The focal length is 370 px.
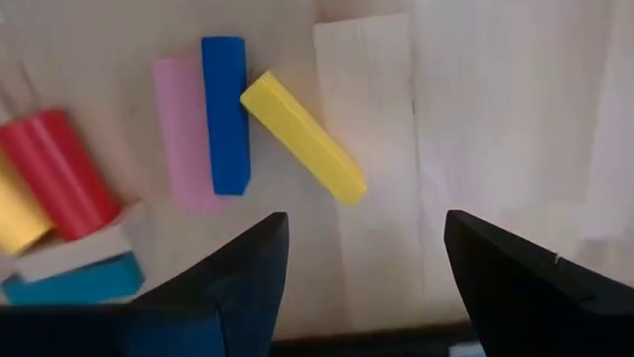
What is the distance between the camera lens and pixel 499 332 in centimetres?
7.9

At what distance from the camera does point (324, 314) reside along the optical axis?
0.762ft

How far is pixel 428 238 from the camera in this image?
0.693ft

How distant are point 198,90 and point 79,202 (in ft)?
0.259

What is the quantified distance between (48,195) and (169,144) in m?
0.059

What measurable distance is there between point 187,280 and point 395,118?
5.64 inches

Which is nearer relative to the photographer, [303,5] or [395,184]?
[303,5]

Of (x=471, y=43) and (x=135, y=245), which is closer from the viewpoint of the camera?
(x=471, y=43)

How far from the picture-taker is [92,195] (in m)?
0.184

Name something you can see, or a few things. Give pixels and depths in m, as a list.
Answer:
- pink bar (178, 135): 0.183 m
- blue bar (225, 112): 0.165 m
- red cylinder (56, 172): 0.174 m
- yellow bar (302, 136): 0.164 m
- yellow cylinder (0, 204): 0.178 m

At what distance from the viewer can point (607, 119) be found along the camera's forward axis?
0.184m

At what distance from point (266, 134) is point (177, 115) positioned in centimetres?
4.4

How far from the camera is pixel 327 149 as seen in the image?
0.166 metres

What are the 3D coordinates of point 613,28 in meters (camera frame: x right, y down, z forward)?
(0.142, -0.072, 0.168)

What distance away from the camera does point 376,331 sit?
237 mm

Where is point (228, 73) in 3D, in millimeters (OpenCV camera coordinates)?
(-38, -45, 158)

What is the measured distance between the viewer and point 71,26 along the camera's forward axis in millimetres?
172
